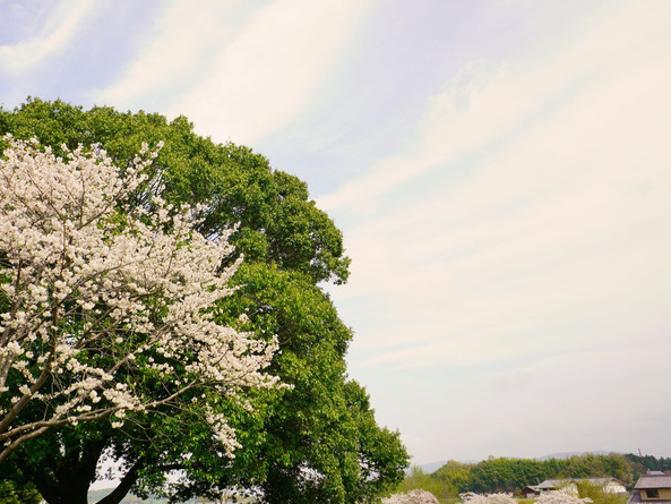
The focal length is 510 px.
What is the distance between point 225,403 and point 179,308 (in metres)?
2.85

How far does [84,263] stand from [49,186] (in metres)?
2.34

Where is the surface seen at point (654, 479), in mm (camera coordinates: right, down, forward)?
(39693, 28927, 76579)

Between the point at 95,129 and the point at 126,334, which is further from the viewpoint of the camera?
the point at 95,129

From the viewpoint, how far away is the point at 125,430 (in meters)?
15.5

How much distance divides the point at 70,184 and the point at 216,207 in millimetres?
8153

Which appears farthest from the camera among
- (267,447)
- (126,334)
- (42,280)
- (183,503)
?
(183,503)

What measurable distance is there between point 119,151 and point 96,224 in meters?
5.18

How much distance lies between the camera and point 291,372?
16080 millimetres

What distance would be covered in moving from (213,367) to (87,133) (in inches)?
434

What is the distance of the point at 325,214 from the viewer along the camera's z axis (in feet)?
77.0

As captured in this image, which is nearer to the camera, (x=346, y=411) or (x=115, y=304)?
(x=115, y=304)

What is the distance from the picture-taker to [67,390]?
10.5 m

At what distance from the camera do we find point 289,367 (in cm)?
1613

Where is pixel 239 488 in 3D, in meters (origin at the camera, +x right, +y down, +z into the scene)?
(-3.54, 8.40, 18.38)

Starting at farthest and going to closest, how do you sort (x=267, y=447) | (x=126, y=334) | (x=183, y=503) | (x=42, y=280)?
(x=183, y=503) > (x=267, y=447) > (x=126, y=334) > (x=42, y=280)

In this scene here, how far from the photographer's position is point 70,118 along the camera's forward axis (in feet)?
59.1

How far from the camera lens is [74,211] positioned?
12121 mm

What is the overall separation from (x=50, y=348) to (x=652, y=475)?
8928cm

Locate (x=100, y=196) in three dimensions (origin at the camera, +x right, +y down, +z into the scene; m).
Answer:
(-5.95, -1.39, 12.00)

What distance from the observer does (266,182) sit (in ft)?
70.2

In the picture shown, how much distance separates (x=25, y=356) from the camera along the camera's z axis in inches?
450

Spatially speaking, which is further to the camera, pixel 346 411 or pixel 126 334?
pixel 346 411
